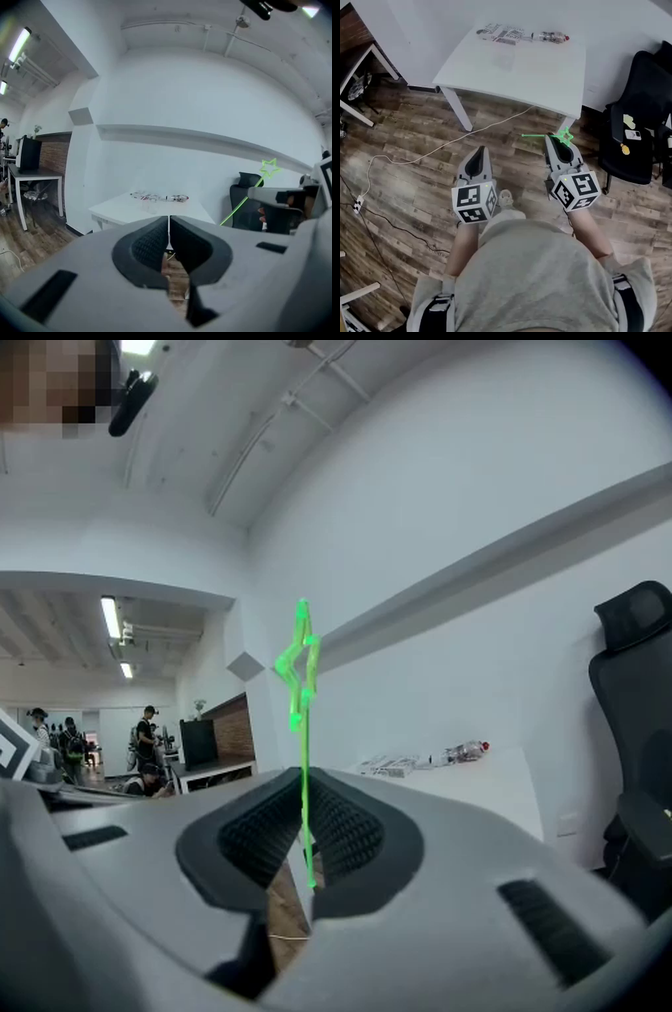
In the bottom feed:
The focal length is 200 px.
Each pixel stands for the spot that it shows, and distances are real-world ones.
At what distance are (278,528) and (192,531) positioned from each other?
82.0cm

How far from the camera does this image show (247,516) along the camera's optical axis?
1.61m

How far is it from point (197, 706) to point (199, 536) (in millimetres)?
1902

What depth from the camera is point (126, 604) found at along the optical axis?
2.09 meters

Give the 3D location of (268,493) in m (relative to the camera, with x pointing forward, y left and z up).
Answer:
(1.451, 0.596, 1.786)

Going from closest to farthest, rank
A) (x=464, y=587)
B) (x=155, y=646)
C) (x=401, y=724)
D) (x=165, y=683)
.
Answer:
1. (x=464, y=587)
2. (x=401, y=724)
3. (x=155, y=646)
4. (x=165, y=683)

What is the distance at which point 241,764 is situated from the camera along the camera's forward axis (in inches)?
67.32

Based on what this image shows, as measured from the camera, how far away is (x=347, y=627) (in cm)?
104.3

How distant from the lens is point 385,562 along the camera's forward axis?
828 millimetres

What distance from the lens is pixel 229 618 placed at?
154.8cm

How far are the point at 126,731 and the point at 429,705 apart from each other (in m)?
7.24

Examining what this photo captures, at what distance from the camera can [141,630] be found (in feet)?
7.50

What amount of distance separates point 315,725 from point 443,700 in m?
0.82

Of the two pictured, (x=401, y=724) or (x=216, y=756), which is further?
(x=216, y=756)

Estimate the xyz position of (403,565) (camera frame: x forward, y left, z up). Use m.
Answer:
(0.776, -0.299, 0.462)

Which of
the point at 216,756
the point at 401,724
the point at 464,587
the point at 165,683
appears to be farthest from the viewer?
the point at 165,683

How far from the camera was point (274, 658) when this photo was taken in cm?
139.1

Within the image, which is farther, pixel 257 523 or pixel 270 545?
pixel 257 523

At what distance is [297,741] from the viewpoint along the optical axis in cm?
142.7

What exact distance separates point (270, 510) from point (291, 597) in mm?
1088

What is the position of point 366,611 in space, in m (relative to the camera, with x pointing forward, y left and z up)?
(0.911, -0.149, 0.297)

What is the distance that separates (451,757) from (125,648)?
5447 millimetres
